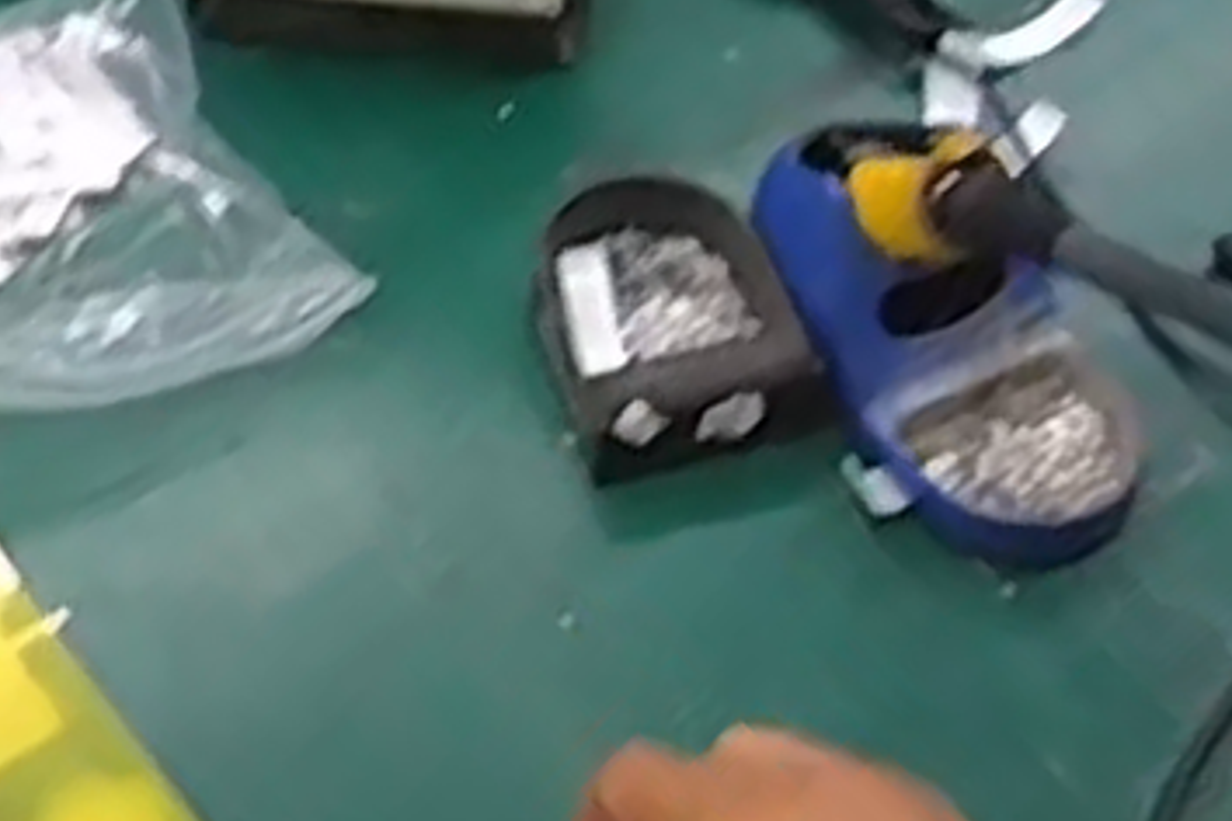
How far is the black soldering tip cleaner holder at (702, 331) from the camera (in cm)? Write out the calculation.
Edge pixels: (623, 176), (714, 455)
Actual size: about 9.6 cm
Size in the image = sqrt((714 - 623)^2 + (455 - 176)^2) = 293 px
Focal length: about 2080 px
Depth = focal length * actual size / size in the image = 2080 * 9.6 / 293 = 68.2 cm
